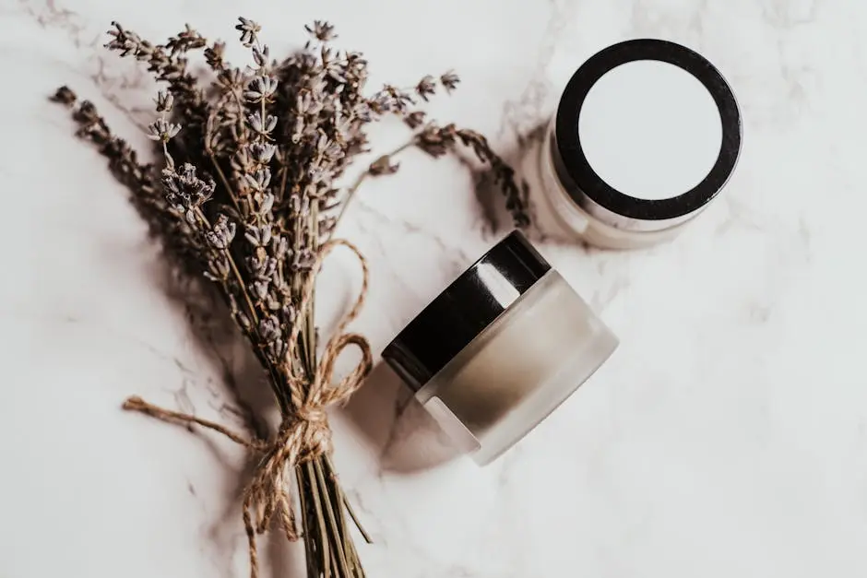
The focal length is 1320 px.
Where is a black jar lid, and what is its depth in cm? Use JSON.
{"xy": [607, 194], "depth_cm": 39.8}
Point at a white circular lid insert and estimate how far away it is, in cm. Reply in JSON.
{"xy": [650, 130], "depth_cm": 40.3}
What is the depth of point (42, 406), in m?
0.416
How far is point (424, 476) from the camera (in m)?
0.427
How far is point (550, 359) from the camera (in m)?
0.388
